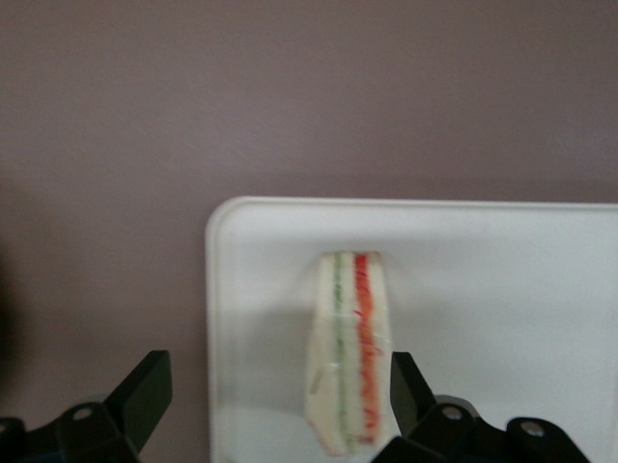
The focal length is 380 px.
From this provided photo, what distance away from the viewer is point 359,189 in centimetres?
31.1

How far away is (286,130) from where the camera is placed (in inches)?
11.97

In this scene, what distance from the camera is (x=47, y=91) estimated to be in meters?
0.297

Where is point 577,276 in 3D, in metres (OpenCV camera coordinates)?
(0.231, 0.035, 0.323)

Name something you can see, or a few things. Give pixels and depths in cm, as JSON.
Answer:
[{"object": "tray", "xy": [502, 289], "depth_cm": 32.3}, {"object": "sandwich", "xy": [350, 352], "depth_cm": 25.0}]

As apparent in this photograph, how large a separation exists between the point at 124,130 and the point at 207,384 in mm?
227

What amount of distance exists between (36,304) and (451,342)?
0.360 metres

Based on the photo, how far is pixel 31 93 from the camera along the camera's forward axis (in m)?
0.297

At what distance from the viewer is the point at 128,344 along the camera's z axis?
1.064 feet

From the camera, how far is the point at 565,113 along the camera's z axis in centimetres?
30.5

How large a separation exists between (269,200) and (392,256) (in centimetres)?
11.3

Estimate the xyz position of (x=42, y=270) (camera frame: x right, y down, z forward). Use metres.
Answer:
(-0.228, 0.029, 0.314)

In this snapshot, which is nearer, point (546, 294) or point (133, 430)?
point (133, 430)

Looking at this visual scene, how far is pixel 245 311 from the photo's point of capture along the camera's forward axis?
32.1cm

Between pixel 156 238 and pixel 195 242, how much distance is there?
3.2 centimetres

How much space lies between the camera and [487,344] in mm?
329

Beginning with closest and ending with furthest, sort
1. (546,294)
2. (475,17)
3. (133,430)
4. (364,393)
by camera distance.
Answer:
1. (133,430)
2. (364,393)
3. (475,17)
4. (546,294)

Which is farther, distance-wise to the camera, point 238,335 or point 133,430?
point 238,335
